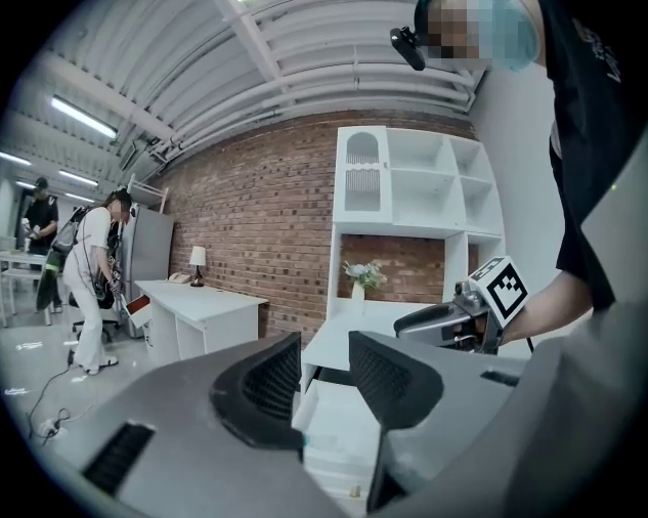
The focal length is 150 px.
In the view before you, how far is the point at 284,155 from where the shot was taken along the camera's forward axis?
4.161ft

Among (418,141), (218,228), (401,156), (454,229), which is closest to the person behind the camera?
(454,229)

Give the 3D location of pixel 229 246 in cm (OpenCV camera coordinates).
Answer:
(-88.2, -11.8, 132.5)

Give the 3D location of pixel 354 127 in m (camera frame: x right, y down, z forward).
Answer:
(0.191, -0.834, 0.794)

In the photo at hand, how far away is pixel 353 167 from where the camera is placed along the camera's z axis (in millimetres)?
780

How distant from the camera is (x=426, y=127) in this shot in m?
0.997

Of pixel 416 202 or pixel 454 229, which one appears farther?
pixel 416 202

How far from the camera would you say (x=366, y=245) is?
1054 mm

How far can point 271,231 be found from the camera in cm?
123.0

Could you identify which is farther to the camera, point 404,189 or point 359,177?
point 404,189

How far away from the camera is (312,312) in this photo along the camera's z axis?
1.114 metres

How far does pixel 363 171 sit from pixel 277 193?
2.566 ft

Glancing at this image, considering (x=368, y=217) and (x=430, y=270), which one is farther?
(x=430, y=270)

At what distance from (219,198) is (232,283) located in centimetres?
91.9

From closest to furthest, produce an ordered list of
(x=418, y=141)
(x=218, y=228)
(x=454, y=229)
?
(x=454, y=229) < (x=418, y=141) < (x=218, y=228)

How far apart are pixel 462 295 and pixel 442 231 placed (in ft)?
2.398

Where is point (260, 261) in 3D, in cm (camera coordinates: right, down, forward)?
(-52.7, 2.2, 123.6)

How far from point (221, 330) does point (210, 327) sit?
88 millimetres

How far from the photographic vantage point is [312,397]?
407 millimetres

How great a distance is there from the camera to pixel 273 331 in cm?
117.4

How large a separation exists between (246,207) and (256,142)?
2.562ft

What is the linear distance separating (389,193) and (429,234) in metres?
0.382

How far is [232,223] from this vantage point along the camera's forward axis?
1334mm
